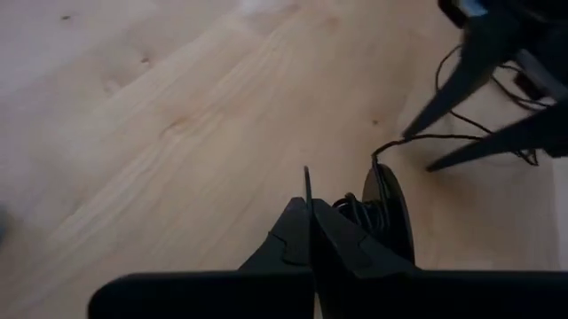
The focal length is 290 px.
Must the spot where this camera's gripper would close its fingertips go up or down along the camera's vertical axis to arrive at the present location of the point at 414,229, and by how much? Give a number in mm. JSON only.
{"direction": "down", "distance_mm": 23}

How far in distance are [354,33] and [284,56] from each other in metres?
0.088

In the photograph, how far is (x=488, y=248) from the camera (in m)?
0.181

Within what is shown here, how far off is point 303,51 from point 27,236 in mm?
221

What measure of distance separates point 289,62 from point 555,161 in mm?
239

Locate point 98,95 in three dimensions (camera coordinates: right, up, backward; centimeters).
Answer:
(-12.0, 4.3, -18.2)

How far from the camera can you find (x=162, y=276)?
3.5 centimetres

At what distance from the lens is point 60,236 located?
13.6cm

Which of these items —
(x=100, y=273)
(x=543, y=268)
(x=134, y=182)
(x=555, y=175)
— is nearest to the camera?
(x=100, y=273)

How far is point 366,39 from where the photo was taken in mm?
279

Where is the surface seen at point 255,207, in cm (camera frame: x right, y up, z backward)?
(-1.7, -2.6, -16.4)

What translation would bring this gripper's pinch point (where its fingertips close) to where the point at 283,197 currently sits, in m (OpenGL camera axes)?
(-0.011, -0.002, -0.061)

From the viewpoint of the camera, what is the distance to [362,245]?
69 mm

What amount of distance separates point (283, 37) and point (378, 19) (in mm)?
121

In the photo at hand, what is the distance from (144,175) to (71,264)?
2.08 inches

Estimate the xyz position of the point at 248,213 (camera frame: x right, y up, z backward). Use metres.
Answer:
(-0.021, -0.029, -0.161)

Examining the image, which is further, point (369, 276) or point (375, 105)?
point (375, 105)

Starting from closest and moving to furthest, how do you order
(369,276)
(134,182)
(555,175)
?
(369,276), (134,182), (555,175)

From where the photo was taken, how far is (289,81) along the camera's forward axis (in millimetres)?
224

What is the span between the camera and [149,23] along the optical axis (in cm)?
22.8

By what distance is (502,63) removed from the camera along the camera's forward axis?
0.175 m

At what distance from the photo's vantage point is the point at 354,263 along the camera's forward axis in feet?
0.201

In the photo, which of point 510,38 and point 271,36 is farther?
point 271,36

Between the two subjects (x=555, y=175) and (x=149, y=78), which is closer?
(x=149, y=78)

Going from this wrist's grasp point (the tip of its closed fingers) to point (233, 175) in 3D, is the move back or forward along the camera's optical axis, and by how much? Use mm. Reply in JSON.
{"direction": "forward", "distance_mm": 62}

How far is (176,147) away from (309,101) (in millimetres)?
102

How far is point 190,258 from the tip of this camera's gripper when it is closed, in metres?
0.072
